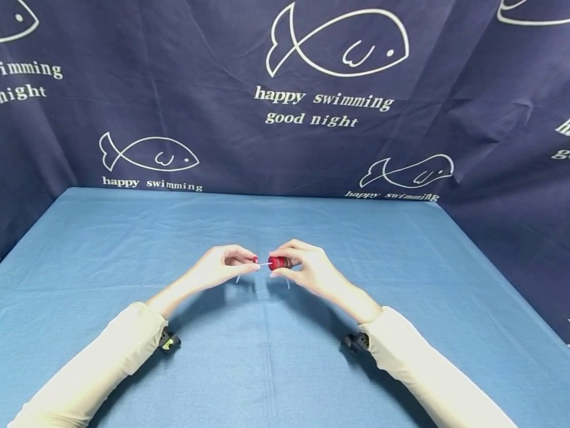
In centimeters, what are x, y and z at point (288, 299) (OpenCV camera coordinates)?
(0.6, 17.0, 50.8)

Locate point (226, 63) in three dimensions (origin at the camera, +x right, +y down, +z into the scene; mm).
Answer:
(-102, -291, 476)

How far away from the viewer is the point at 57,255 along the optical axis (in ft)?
1.629

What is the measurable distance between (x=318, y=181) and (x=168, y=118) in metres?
0.385

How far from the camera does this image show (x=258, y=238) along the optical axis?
614 millimetres

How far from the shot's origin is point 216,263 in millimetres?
420

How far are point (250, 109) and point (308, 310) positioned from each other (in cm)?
43.0

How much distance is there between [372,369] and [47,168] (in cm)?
80.2

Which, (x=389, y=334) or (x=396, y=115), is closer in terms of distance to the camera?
(x=389, y=334)

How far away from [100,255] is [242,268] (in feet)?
1.012

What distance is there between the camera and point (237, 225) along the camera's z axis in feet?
2.096

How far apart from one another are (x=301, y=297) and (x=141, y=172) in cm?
50.5

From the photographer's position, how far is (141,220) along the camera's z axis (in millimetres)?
605

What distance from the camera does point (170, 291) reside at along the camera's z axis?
14.64 inches

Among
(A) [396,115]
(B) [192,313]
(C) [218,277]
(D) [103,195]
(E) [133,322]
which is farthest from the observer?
(D) [103,195]

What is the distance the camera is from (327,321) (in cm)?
48.8

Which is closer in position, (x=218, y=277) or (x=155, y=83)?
(x=218, y=277)

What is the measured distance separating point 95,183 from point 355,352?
0.715 metres

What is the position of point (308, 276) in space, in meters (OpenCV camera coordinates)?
(0.034, 0.103, 0.421)

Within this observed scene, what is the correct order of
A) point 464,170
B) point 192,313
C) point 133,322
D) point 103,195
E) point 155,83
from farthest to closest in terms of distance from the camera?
point 464,170, point 103,195, point 155,83, point 192,313, point 133,322

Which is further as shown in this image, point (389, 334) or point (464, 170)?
point (464, 170)

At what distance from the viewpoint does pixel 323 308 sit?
0.506 m

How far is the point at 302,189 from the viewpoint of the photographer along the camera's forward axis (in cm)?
73.6
